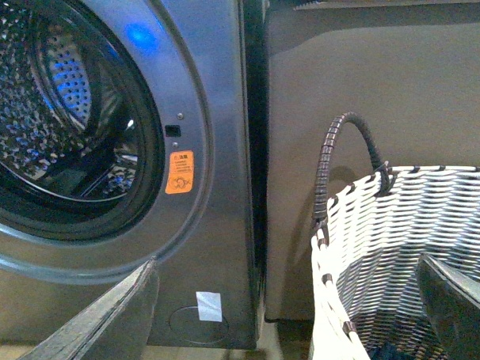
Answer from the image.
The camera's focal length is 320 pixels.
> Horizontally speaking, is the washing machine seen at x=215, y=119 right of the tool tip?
no
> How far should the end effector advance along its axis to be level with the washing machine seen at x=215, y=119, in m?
about 0.290 m
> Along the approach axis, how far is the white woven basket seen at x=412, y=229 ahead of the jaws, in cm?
about 26.3 cm
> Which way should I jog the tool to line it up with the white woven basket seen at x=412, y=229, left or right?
right
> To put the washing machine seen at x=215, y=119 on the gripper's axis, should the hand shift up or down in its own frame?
down
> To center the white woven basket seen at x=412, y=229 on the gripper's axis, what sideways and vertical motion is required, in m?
right by 0.202 m and down by 0.182 m
